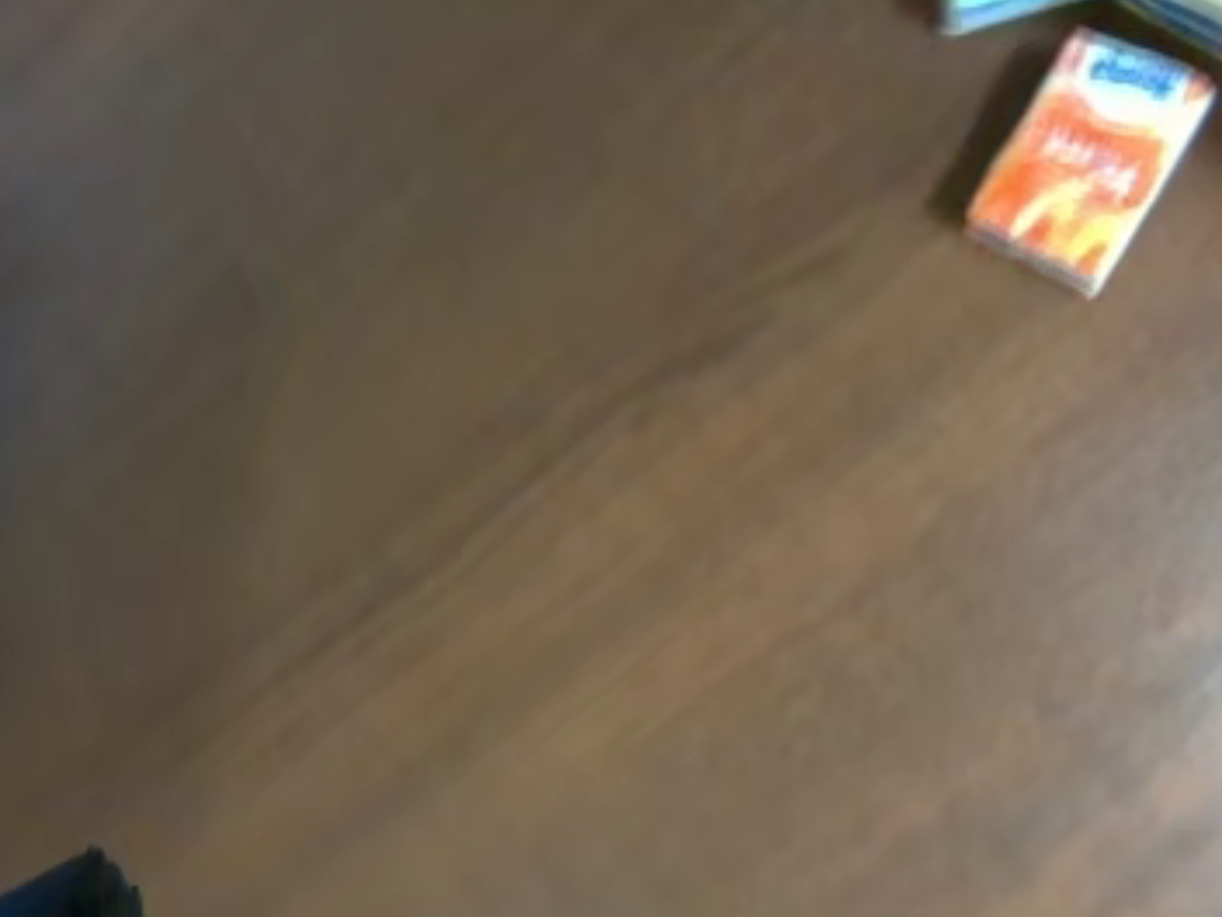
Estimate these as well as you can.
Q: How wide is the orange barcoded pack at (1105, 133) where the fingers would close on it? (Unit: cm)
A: 5.1 cm
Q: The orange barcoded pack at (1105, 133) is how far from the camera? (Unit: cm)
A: 38.6 cm
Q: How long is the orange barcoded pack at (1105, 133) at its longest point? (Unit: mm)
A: 81 mm
